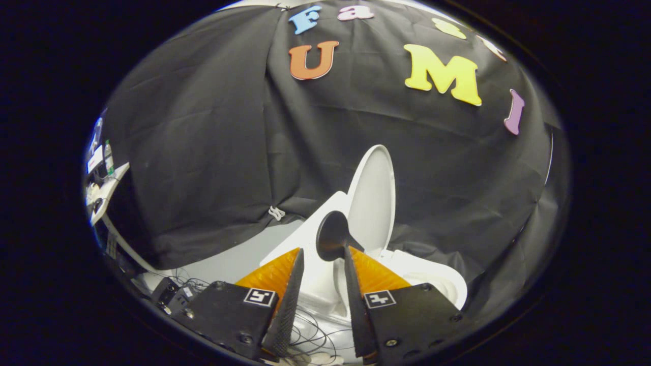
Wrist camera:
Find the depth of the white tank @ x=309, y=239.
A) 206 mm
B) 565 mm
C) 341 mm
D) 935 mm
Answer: C
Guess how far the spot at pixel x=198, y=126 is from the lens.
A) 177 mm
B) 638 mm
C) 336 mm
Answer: B
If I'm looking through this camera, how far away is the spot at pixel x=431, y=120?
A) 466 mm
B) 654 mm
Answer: B
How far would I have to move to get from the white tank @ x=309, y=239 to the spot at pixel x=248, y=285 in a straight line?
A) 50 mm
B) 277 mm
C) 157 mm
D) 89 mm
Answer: B
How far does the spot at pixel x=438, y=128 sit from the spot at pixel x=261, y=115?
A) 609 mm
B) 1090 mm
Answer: B
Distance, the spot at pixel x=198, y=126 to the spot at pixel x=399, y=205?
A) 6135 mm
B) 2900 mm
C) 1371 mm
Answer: C
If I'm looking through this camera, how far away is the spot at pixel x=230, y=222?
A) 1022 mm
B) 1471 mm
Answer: A
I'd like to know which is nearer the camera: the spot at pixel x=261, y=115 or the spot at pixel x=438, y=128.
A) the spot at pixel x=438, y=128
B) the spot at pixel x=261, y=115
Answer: A
